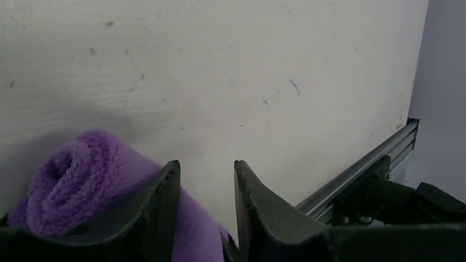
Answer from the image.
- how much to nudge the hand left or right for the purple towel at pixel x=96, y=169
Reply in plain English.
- 3.6 cm left to line up with the purple towel.
